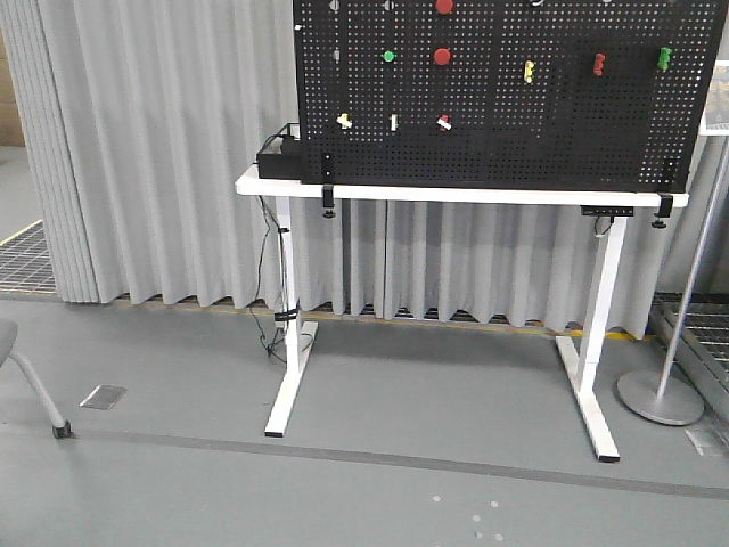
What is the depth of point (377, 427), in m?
1.919
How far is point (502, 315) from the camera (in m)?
2.405
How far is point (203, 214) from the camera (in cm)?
236.7
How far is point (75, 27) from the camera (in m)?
2.145
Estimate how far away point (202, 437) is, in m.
1.843
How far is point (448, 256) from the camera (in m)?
2.270
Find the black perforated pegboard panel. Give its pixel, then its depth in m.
(504, 94), 1.384 m
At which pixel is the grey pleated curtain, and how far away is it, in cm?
(150, 114), 225.1 cm
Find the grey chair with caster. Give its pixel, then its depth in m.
(62, 427), 1.809 m
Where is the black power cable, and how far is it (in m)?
(269, 222), 2.284 m
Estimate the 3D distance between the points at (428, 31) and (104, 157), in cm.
162.7
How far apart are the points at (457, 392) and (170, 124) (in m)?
1.577
